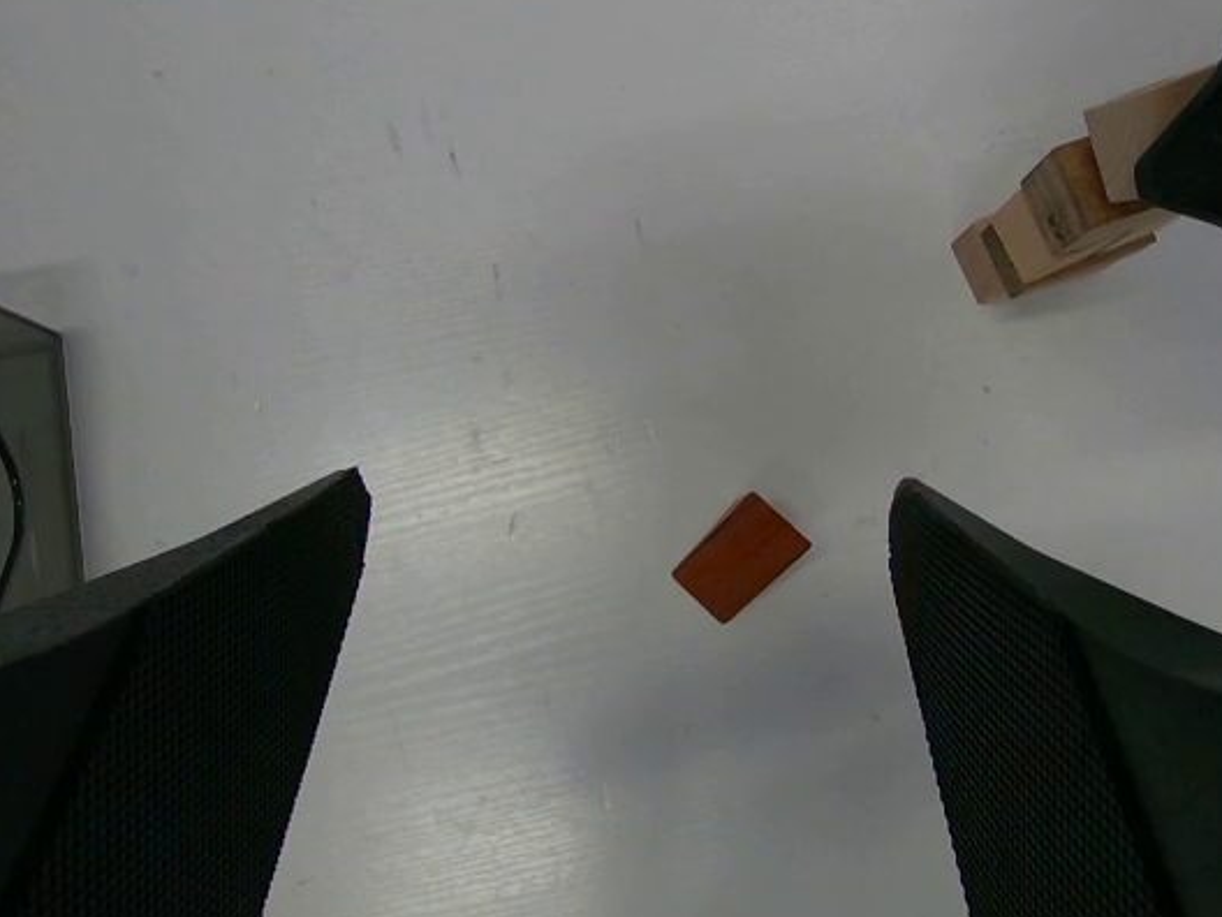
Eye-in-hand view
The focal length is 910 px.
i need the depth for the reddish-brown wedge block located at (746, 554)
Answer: 34.4 cm.
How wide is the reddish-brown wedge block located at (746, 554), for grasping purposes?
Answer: 2.9 cm.
